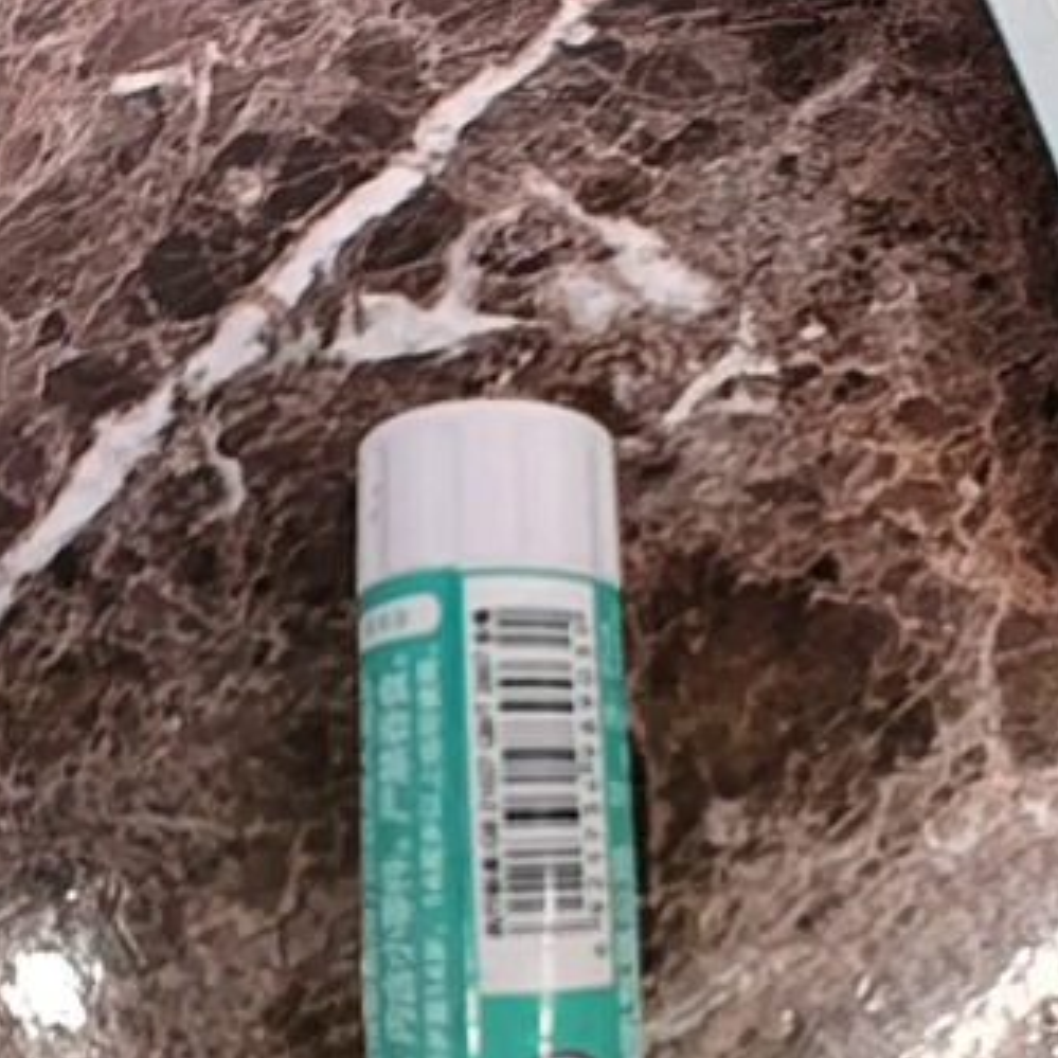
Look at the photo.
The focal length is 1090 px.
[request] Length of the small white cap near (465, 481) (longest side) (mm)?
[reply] 21 mm
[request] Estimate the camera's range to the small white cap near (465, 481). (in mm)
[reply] 87 mm
